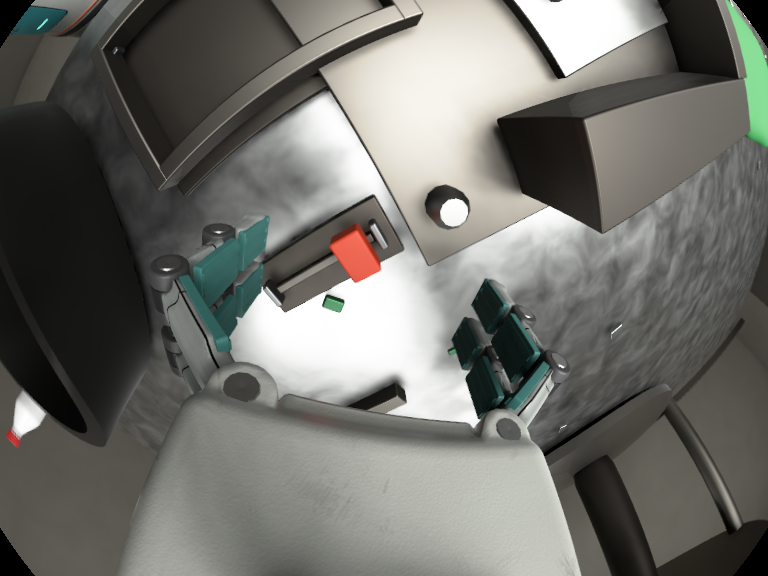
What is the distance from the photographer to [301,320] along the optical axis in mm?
256

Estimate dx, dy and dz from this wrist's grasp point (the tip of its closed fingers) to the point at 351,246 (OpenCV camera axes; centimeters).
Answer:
(-1.3, -2.5, 2.5)

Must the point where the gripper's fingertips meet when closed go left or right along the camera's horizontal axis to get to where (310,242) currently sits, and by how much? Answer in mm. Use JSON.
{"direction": "left", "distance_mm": 48}

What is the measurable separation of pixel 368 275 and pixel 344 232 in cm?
3.3

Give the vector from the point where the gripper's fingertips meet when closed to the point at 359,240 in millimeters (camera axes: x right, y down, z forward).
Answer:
(-8, -28, 23)

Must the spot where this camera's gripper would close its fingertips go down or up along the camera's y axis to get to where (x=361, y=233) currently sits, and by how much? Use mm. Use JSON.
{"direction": "up", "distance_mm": 34}

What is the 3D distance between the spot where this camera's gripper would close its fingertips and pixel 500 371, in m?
0.083

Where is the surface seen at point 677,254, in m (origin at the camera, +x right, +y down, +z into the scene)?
(0.479, -0.055, 0.256)

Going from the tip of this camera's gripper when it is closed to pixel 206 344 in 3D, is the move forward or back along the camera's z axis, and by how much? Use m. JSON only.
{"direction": "back", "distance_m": 0.094}

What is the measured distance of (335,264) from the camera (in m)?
0.212

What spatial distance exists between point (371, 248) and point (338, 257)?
24mm

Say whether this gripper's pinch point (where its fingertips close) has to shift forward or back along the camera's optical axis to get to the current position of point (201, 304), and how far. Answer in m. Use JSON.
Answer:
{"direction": "back", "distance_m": 0.087}

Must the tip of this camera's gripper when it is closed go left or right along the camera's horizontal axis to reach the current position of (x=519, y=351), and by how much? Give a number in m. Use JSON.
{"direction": "right", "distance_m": 0.065}

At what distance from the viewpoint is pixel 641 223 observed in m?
0.226

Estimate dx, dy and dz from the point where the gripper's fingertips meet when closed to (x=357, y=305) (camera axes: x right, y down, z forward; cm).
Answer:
(-1.7, 1.8, 10.4)

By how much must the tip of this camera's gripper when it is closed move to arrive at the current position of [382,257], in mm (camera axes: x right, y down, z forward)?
(6, -22, 63)

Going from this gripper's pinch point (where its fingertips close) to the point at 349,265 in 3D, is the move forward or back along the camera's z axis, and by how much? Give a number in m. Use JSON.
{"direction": "forward", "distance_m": 0.031}

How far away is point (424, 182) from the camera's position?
170 mm

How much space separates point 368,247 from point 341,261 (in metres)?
0.020

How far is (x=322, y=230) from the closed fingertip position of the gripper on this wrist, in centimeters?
7.4
